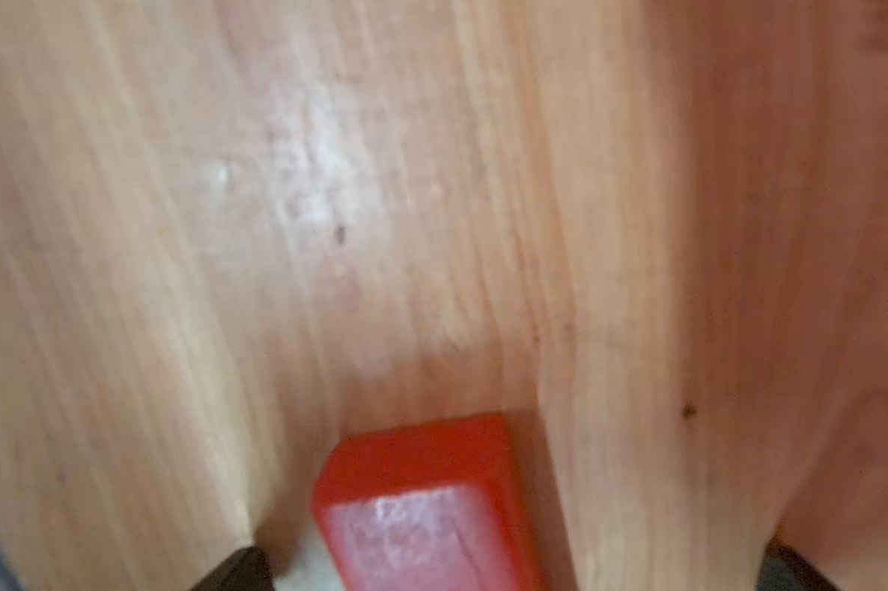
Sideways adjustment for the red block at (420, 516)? My estimate is 13 millimetres left.
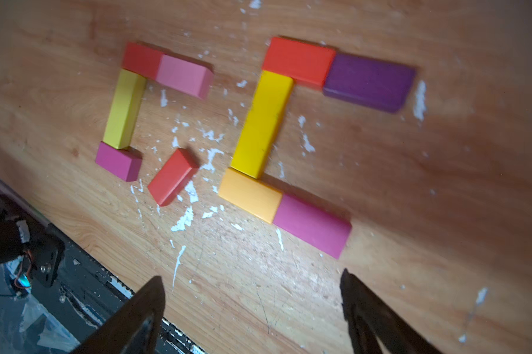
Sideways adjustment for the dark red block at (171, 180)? My estimate is 92 millimetres left.
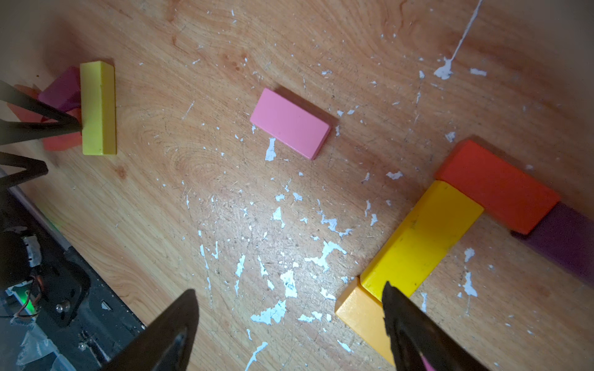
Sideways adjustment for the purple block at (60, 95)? My estimate is 254 millimetres left.
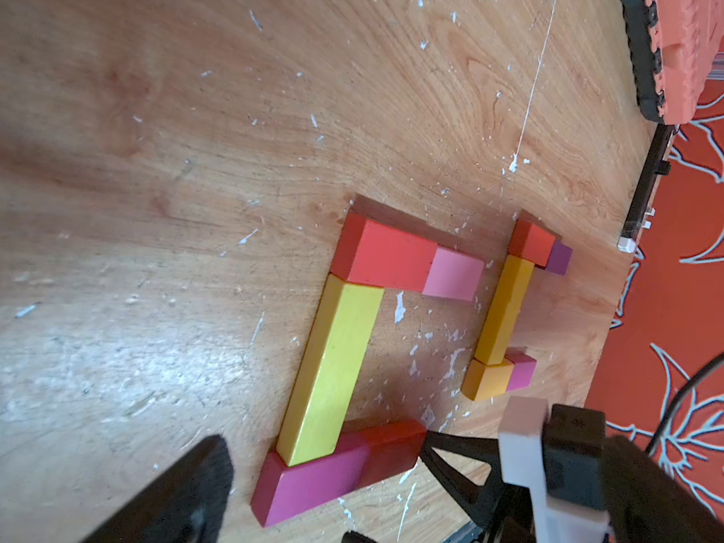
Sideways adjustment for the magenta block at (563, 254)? My estimate is 152 millimetres right.
